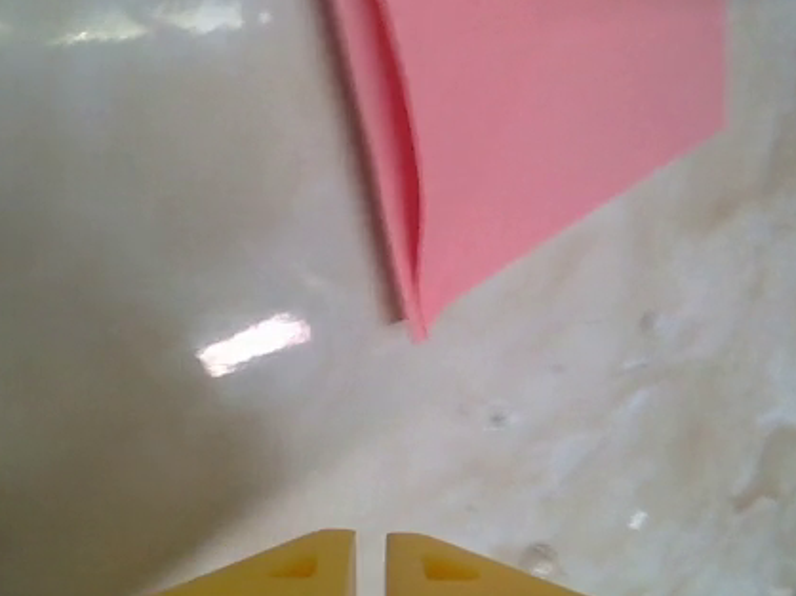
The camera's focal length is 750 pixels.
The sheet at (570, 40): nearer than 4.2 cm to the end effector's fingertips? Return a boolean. False
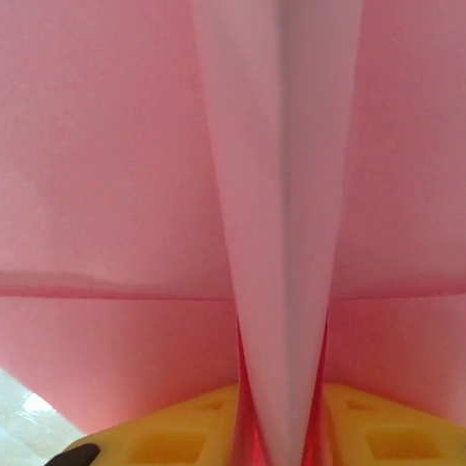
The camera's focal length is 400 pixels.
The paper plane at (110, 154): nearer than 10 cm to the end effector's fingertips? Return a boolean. True
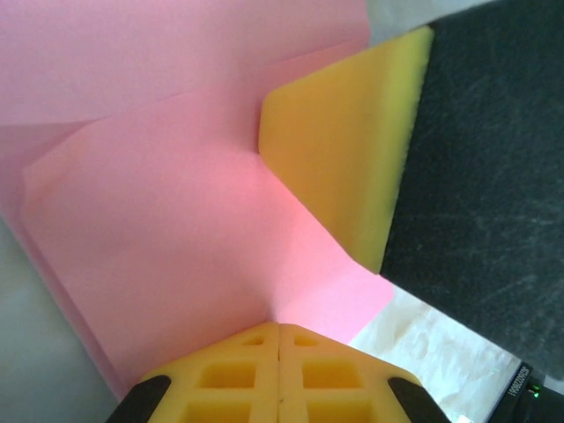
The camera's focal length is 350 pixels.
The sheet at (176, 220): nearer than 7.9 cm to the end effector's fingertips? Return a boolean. True
